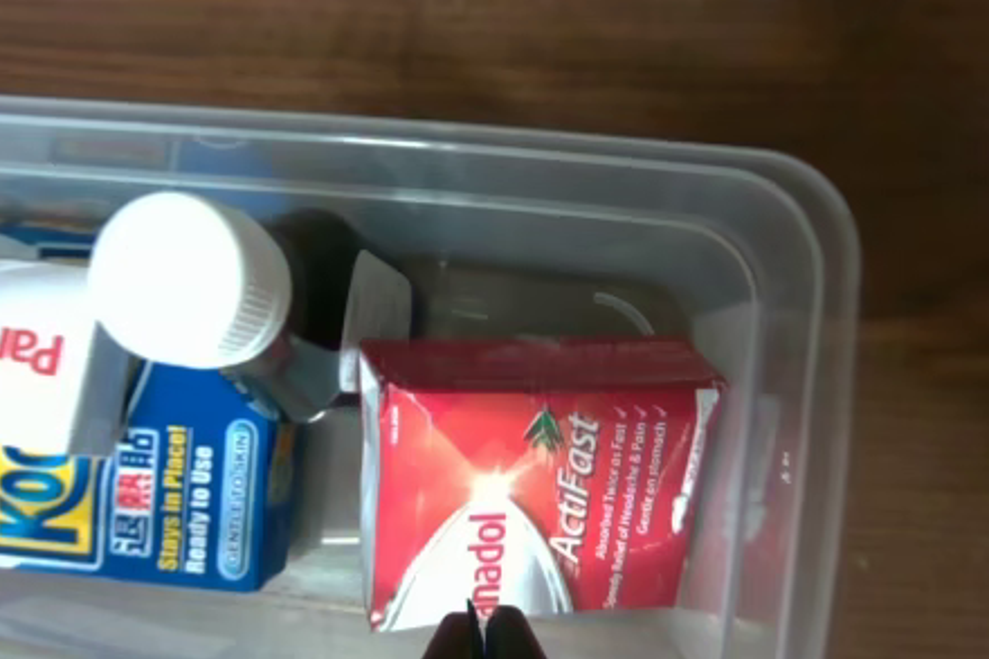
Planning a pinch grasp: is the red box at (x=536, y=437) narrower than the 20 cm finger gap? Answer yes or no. Yes.
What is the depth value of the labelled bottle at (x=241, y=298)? Close to 12.5 cm.
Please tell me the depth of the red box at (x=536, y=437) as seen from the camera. Somewhere near 16.5 cm.
